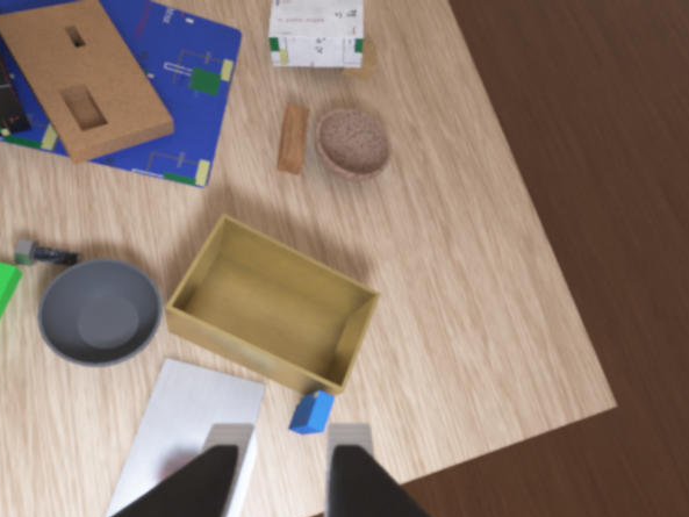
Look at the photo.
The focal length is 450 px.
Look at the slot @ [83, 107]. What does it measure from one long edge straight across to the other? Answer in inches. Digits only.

1

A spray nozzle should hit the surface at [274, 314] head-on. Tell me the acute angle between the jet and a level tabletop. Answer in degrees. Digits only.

90

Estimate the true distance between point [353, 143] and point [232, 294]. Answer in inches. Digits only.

11

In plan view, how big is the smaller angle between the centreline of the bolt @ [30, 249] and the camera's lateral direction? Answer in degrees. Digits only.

3

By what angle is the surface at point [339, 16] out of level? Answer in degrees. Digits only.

18

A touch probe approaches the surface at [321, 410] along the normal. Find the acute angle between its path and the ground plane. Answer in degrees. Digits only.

89

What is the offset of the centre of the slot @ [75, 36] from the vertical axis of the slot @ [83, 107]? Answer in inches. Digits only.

4

